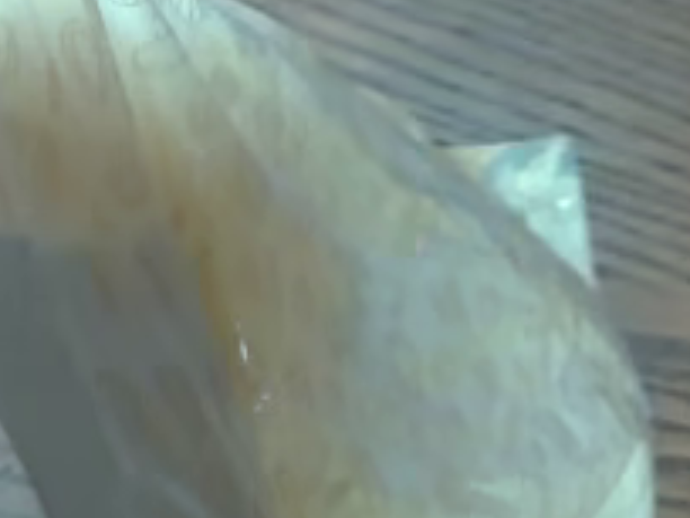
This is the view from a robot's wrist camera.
* **the spot at column 366, row 45–the spot at column 282, row 32 distance (mm):** 18
* **the spot at column 282, row 32 depth (from camera) (mm):** 235
* **true distance the spot at column 610, row 49 to the spot at column 678, row 353 (mm):** 67
* **the spot at column 674, row 418 depth (from camera) (mm):** 240
* **the spot at column 610, row 49 depth estimate (mm):** 242
